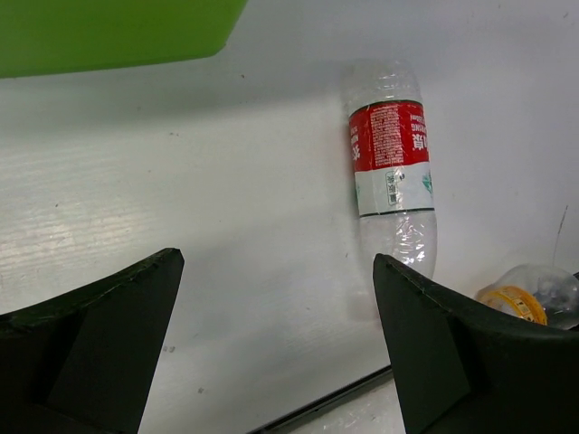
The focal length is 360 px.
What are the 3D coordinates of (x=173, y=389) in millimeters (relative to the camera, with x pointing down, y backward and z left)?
(122, -255, 84)

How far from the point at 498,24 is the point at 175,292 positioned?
19.13 inches

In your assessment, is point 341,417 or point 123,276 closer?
point 123,276

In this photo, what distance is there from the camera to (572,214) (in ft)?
1.47

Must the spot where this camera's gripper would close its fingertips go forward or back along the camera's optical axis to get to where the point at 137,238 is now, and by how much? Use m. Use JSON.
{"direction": "forward", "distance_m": 0.105}

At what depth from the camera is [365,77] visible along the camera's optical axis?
31.0 centimetres

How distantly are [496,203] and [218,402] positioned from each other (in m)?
0.35

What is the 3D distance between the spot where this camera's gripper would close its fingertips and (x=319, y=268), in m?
0.16

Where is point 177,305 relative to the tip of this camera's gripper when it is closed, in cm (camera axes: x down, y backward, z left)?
(4.6, -11.2, 7.6)

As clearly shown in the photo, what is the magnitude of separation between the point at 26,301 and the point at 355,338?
0.820 feet

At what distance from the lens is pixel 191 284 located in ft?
0.87

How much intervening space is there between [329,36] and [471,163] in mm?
204

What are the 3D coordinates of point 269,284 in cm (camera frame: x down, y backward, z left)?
(5.2, -28.9, 1.7)

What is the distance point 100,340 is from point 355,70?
32.1cm

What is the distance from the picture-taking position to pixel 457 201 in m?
0.38

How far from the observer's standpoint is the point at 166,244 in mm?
262

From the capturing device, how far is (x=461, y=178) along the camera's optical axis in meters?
0.38

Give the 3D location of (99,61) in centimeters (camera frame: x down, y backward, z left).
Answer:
(-10.9, -24.3, 13.1)

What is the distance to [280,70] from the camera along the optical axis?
12.13 inches

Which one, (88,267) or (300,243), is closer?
(88,267)

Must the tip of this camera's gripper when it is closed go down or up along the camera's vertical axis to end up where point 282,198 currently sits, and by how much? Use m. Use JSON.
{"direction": "up", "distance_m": 0.035}

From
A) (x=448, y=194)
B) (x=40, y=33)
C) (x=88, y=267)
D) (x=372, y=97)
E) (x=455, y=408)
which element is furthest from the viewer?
(x=448, y=194)

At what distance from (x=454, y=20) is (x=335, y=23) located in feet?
0.52

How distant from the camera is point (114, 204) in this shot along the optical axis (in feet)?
0.82

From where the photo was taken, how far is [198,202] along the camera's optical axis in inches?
10.74

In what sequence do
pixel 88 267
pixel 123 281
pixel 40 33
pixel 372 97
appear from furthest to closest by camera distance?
pixel 372 97 > pixel 88 267 > pixel 40 33 > pixel 123 281

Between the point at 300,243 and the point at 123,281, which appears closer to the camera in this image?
the point at 123,281
